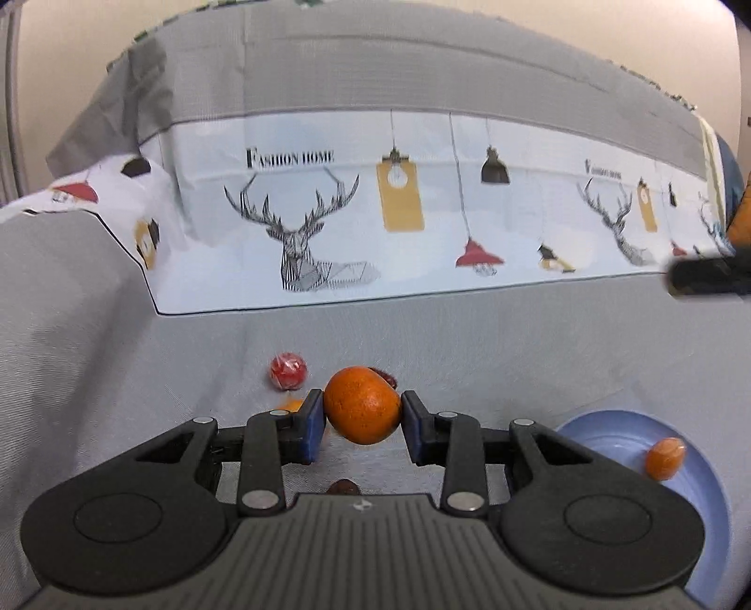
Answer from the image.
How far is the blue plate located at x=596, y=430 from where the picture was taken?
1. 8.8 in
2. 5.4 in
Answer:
1
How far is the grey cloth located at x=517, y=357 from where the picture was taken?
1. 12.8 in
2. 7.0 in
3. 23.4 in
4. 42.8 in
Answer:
1
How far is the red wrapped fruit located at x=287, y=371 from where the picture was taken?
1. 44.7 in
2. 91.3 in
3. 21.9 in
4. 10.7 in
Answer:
4
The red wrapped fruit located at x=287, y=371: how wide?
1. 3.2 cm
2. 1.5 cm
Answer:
1
